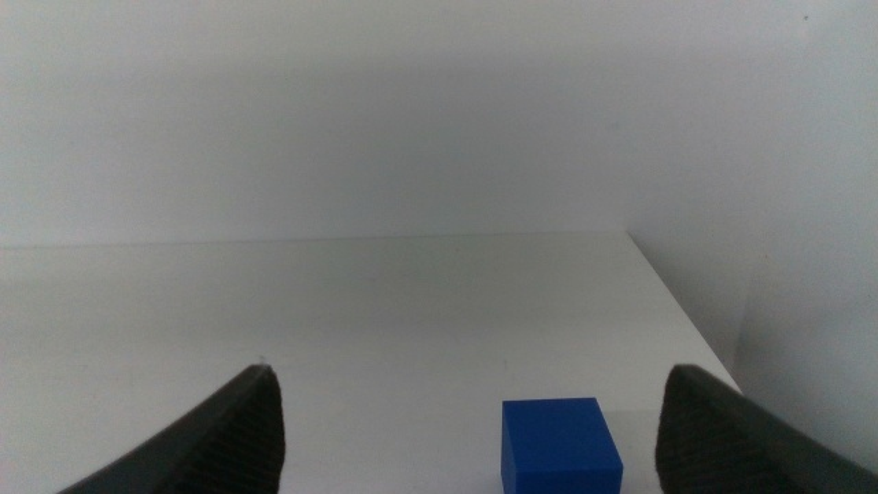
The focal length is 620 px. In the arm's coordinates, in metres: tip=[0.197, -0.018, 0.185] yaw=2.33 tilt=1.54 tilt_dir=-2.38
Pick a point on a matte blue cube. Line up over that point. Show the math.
Matte blue cube: pixel (559, 460)
Spot straight below the gripper: below the picture
Error right in the picture ≈ 0.047 m
Error up in the picture ≈ 0.143 m
Picture right, in the arm's axes = (cos(yaw), sin(yaw)) = (cos(2.33), sin(2.33)) = (-0.688, 0.725)
Picture up, in the arm's axes = (-sin(yaw), cos(yaw)) = (-0.725, -0.688)
Move = error right × picture right + error up × picture up = 0.047 × (-0.688, 0.725) + 0.143 × (-0.725, -0.688) = (-0.136, -0.064) m
Goal = tip + move = (0.197, -0.018) + (-0.136, -0.064) = (0.061, -0.082) m
Distance to move = √((-0.136)² + (-0.064)²) = 0.150 m
Lined up before the move (within 0.02 m)? 0.150 ≥ 0.02, so no
